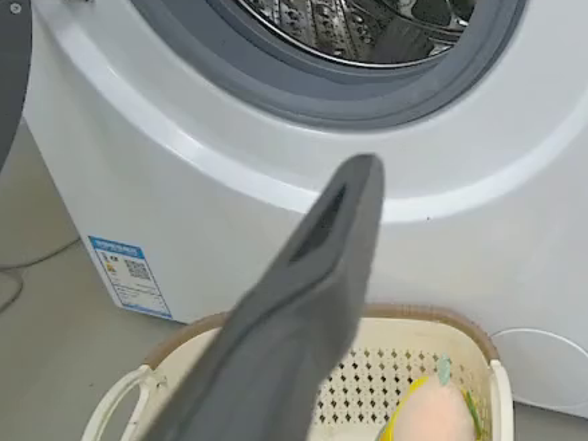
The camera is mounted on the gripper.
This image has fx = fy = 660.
viewer distance to the surface at [406, 283]: 590 millimeters
the surface at [35, 408] z-depth: 819 millimeters
the surface at [338, 308] distance to camera: 90 millimeters
the surface at [166, 71] observed depth: 597 millimeters
